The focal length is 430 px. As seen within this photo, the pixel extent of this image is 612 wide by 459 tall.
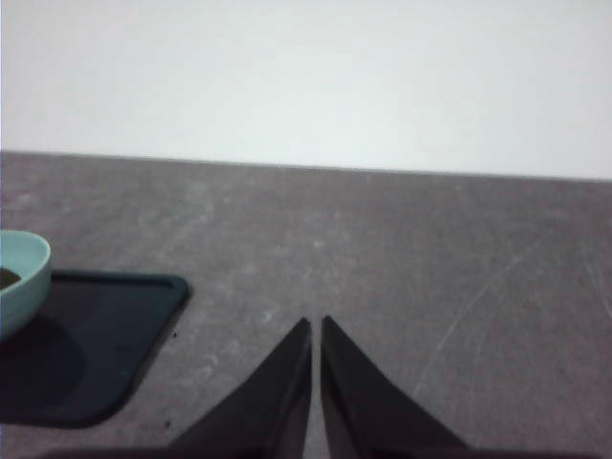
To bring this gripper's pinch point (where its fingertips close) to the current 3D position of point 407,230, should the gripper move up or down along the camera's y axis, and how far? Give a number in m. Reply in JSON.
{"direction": "up", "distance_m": 0.027}

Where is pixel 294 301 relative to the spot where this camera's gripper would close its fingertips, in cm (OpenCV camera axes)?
(-1.8, 3.5, 25.7)

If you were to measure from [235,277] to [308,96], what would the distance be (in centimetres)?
35.9

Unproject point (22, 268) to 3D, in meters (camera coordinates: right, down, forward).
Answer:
(-0.239, 0.033, 0.355)

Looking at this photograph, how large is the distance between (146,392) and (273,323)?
0.349 ft

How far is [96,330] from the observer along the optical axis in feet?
1.101

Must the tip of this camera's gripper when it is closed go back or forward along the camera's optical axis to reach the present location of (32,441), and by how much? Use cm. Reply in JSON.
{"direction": "forward", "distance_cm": 12.8}

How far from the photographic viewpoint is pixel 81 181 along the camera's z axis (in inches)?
25.06

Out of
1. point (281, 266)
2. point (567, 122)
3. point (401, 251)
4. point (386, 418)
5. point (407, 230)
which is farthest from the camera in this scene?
point (567, 122)

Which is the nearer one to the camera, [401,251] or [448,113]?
[401,251]

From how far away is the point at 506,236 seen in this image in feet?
1.636

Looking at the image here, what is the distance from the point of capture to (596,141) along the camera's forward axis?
0.648 meters

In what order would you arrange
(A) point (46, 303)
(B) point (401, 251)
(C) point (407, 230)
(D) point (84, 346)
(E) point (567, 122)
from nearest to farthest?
1. (D) point (84, 346)
2. (A) point (46, 303)
3. (B) point (401, 251)
4. (C) point (407, 230)
5. (E) point (567, 122)

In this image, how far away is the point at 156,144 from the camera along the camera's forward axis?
715 millimetres

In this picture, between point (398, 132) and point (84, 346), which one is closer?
point (84, 346)

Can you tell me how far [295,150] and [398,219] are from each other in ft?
0.789

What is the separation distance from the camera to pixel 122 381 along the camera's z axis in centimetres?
28.7

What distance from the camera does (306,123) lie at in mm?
679

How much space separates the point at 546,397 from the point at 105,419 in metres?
0.284

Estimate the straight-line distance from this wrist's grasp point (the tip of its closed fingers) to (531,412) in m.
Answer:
0.226

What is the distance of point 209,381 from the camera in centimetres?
29.7

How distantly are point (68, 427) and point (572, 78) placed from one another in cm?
71.0

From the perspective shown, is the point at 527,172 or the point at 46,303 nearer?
the point at 46,303

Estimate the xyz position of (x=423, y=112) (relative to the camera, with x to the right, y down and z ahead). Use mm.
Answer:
(166, -176, 655)

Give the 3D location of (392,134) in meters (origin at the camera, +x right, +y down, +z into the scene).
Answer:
(0.123, -0.147, 0.673)

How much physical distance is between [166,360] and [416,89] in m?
0.516

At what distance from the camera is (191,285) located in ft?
1.308
